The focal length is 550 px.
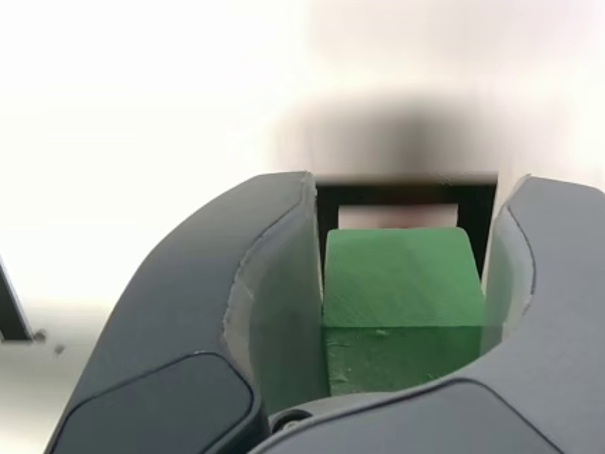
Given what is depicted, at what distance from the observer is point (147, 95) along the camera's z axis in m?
0.254

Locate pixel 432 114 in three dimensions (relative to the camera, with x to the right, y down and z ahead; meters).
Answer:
(0.060, -0.052, 0.254)

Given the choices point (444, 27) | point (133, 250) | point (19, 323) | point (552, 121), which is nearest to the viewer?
point (444, 27)

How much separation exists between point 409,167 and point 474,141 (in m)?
0.033

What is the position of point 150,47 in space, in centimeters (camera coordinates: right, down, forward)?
(-6.7, -7.9, 24.3)

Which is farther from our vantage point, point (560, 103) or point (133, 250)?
point (133, 250)

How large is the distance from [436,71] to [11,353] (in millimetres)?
300

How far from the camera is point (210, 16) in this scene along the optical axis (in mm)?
235

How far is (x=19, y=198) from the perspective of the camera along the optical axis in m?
0.285

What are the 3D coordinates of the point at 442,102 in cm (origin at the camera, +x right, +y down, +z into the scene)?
(6.4, -5.7, 25.1)

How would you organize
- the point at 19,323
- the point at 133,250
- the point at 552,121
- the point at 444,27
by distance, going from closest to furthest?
the point at 444,27 < the point at 552,121 < the point at 133,250 < the point at 19,323

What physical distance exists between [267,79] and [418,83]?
6.8 centimetres

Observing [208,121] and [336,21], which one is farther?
[208,121]

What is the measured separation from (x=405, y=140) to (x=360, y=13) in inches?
2.45

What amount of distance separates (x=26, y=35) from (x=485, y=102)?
20.7 centimetres

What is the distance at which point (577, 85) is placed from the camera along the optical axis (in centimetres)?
24.4

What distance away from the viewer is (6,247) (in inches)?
11.88

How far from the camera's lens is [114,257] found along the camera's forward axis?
302 mm

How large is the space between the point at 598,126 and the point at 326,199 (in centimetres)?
13.3

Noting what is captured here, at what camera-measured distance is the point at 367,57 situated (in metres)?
0.241

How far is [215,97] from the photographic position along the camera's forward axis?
0.254 metres

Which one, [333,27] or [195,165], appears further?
[195,165]

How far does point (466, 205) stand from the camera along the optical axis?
27.8 centimetres
